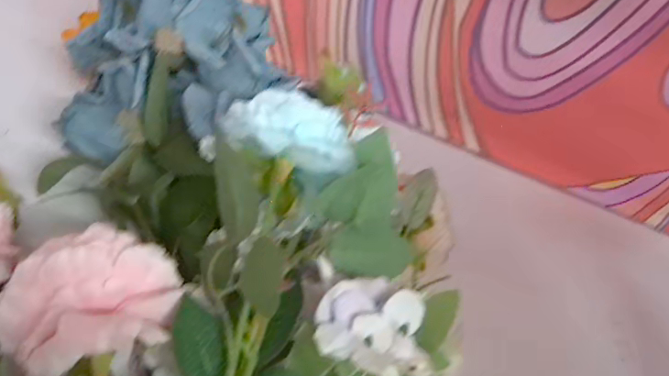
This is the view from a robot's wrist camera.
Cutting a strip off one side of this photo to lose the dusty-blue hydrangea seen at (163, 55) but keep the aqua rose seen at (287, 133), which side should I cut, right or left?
left
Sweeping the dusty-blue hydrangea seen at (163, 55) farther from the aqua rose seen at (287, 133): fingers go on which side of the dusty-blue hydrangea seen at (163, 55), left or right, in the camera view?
right
